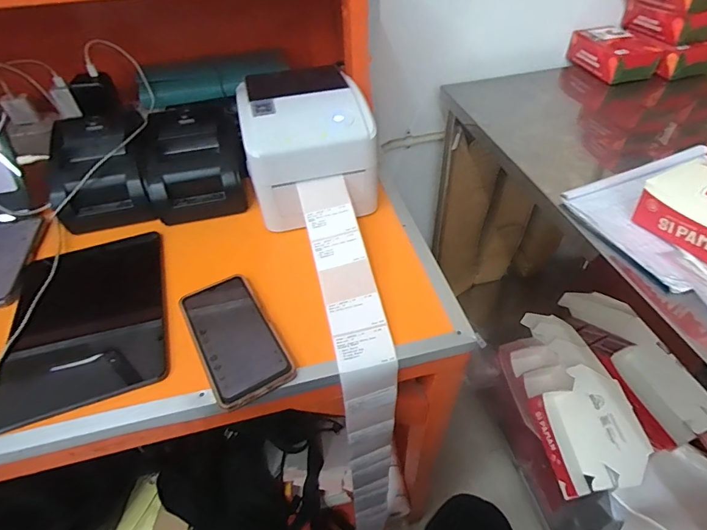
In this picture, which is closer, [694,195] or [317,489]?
[694,195]

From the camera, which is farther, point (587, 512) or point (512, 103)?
point (587, 512)

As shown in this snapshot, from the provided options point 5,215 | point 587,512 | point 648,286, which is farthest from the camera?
point 587,512

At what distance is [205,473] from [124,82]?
31.24 inches

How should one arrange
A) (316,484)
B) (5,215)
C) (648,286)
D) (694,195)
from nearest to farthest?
1. (694,195)
2. (648,286)
3. (5,215)
4. (316,484)

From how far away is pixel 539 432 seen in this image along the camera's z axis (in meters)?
1.021

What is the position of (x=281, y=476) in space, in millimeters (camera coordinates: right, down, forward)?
(-158, 466, 918)

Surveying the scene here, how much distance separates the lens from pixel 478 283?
1.366 meters

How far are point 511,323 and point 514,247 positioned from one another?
0.360 metres

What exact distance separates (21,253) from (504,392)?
1.133 metres

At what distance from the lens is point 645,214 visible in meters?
0.537

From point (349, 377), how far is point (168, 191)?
0.375 meters

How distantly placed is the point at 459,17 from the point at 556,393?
3.165 feet

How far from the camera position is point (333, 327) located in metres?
0.457

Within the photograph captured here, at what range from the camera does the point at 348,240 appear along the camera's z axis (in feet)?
1.676

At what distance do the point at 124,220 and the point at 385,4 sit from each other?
66.7cm

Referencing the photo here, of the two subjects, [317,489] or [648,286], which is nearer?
[648,286]

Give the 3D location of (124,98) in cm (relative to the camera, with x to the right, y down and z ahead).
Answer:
(-41.9, -30.4, 77.4)

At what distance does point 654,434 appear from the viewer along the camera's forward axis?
974 mm

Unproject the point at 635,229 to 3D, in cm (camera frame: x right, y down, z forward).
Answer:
(39.4, -4.9, 55.8)

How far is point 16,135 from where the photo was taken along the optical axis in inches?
29.79

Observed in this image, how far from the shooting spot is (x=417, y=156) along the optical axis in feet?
3.625

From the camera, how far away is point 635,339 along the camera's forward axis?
43.81 inches
